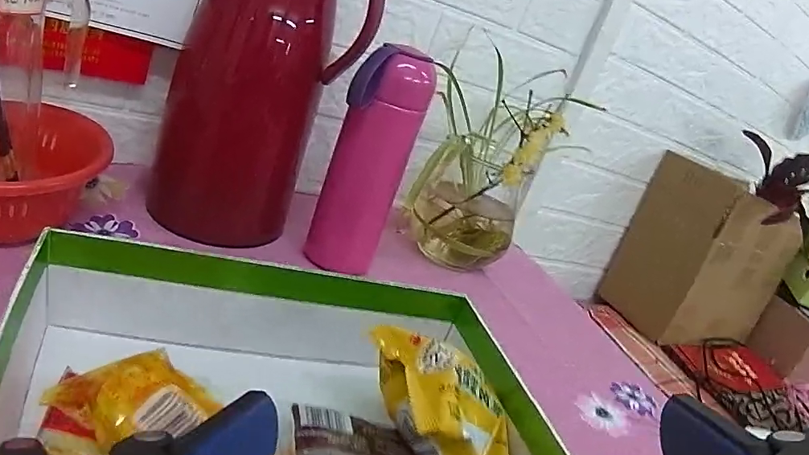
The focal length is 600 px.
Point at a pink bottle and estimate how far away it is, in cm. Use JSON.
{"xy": [390, 94], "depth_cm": 44.7}
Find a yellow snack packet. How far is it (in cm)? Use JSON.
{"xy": [453, 420], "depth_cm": 27.9}
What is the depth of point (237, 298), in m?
0.340
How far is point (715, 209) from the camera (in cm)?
76.1
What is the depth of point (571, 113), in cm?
73.1
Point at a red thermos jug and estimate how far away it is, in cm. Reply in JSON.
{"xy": [252, 72], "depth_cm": 43.2}
